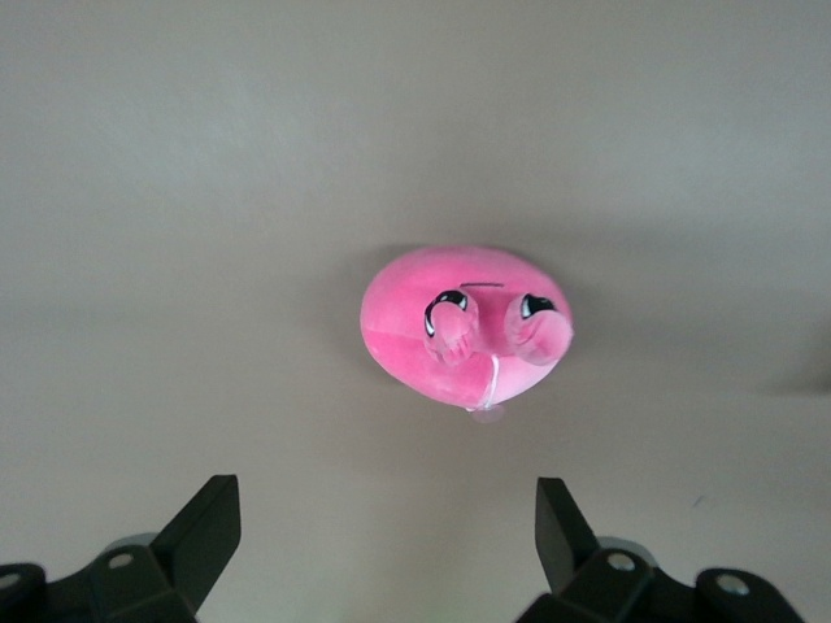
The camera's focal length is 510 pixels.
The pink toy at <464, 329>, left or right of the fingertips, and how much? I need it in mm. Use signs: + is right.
41
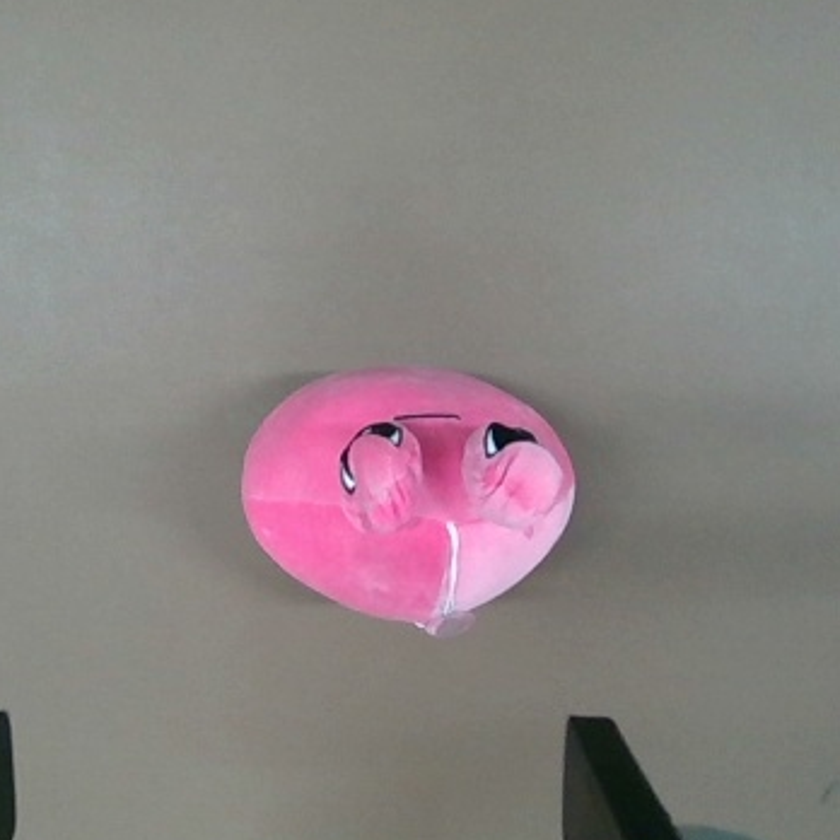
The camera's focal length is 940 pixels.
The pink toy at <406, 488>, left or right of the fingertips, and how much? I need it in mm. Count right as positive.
37
